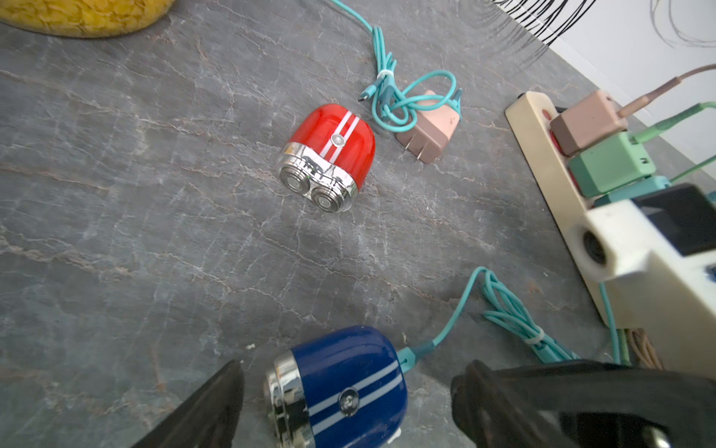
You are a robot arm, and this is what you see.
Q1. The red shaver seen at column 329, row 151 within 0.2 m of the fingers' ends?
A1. yes

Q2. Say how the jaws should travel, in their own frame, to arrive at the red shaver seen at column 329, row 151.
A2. 0.016 m left, 0.056 m up, 0.100 m forward

